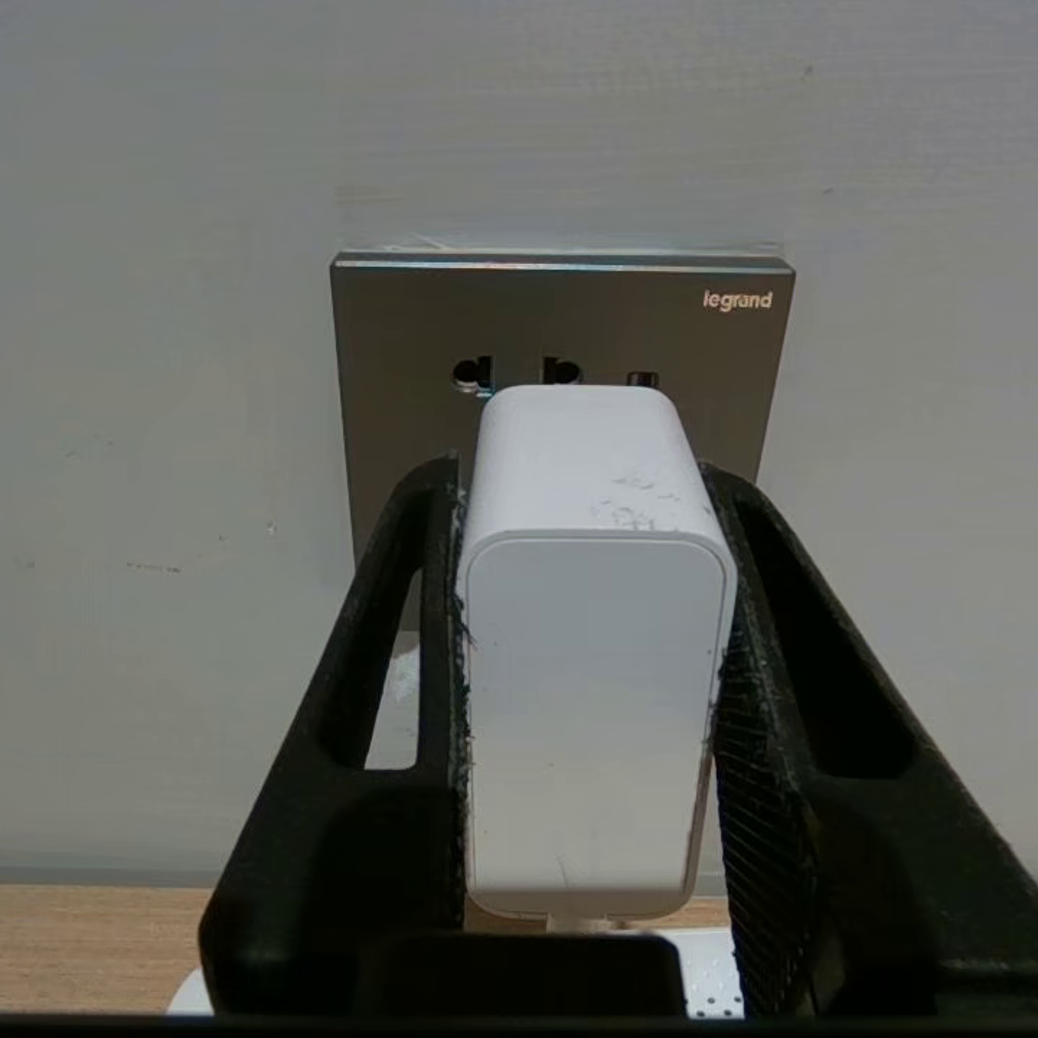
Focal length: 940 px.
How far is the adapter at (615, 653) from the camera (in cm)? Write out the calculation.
Physical size ≈ 2.5 cm
Edges: (465, 642), (722, 661)
Size in pixels = √((722 − 465)² + (661 − 642)²) = 258 px
Depth = focal length × physical size / size in pixels = 940 × 2.5 / 258 = 9.1 cm
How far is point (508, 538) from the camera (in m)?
0.08
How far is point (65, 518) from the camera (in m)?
0.19
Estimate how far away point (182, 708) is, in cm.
21.8
